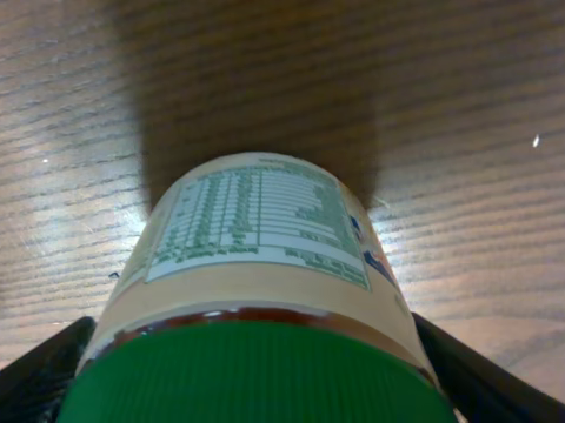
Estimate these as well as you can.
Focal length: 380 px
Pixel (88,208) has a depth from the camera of 11.2 centimetres.
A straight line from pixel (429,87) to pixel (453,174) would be 2.7 centimetres long.
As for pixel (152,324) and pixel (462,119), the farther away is pixel (462,119).
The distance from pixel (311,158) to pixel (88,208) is 6.9 centimetres.
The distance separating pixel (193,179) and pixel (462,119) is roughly 7.1 centimetres.
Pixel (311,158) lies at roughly 10.7 centimetres from the camera.
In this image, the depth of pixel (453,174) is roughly 11.1 centimetres.
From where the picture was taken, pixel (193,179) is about 10.0 centimetres away.
